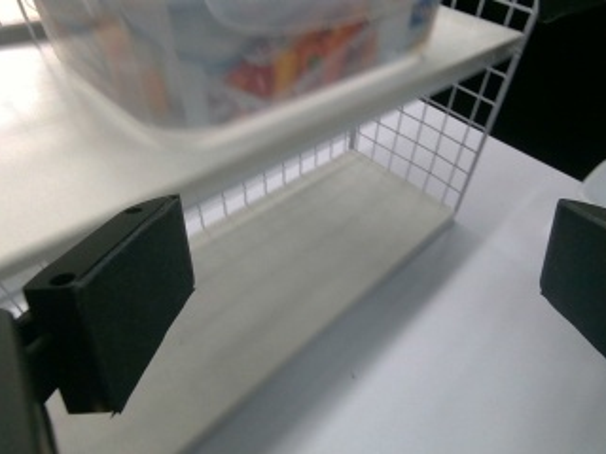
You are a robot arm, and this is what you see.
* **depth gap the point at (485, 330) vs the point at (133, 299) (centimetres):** 26
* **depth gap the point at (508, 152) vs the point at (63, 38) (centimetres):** 36
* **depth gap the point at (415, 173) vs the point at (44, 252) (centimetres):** 37
